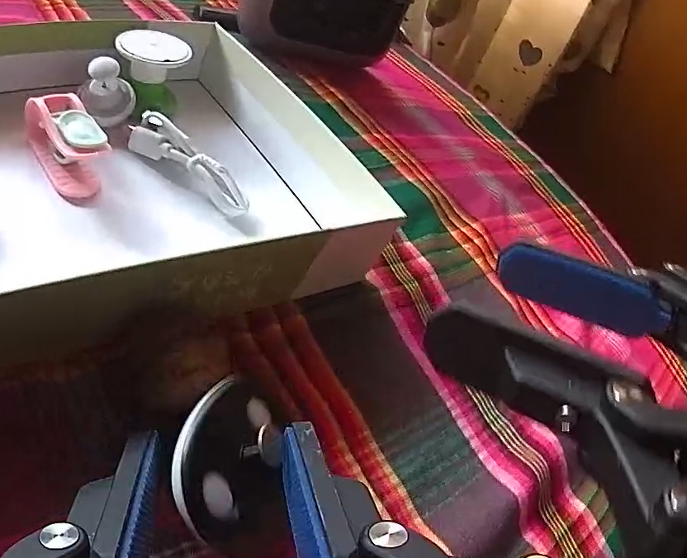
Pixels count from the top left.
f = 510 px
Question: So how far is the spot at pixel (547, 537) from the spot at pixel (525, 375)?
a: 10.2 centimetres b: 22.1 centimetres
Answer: a

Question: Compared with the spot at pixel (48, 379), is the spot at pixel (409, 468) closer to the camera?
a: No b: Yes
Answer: a

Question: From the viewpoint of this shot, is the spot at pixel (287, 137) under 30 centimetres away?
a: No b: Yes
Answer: b

